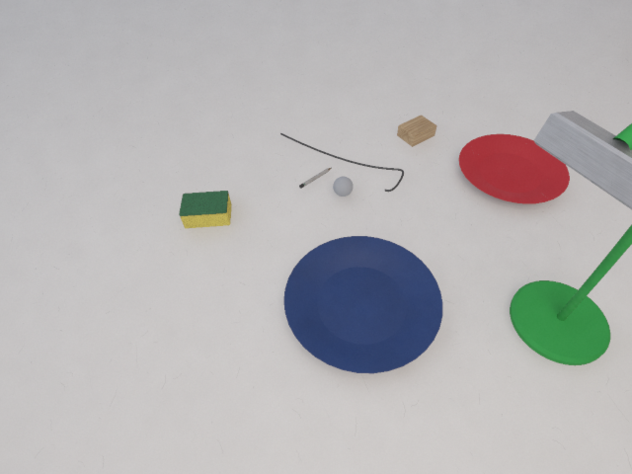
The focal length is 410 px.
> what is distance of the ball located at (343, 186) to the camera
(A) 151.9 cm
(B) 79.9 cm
B
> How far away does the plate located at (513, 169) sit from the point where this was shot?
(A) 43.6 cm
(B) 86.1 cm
B
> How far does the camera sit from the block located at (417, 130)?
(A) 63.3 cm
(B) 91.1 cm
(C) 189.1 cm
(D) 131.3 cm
B
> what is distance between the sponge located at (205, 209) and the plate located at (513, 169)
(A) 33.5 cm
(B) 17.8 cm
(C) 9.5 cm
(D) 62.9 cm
D
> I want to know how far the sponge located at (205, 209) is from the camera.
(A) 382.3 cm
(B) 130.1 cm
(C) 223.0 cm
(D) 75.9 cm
D
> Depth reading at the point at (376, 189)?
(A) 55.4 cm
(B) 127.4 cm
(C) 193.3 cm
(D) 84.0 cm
D
